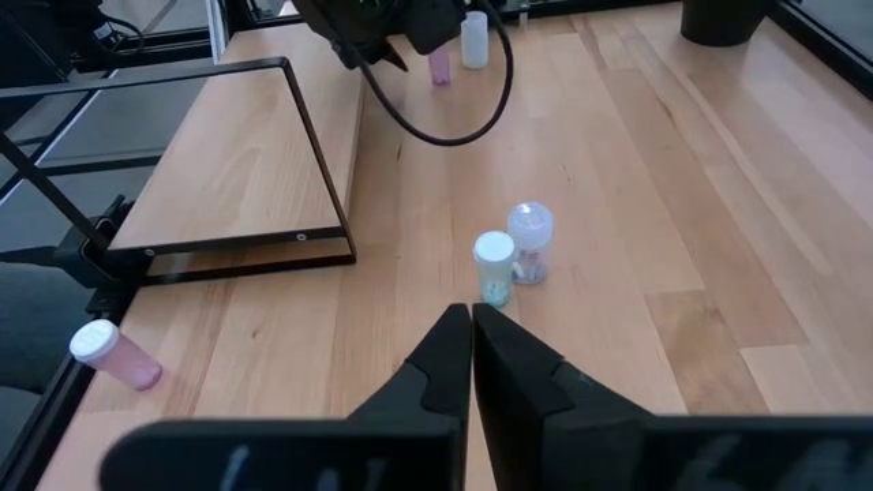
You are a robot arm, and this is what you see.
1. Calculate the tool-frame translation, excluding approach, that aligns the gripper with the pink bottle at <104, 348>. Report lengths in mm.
You'd move 227 mm left and 107 mm down.
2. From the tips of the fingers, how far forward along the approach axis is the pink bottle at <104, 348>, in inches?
5.7 in forward.
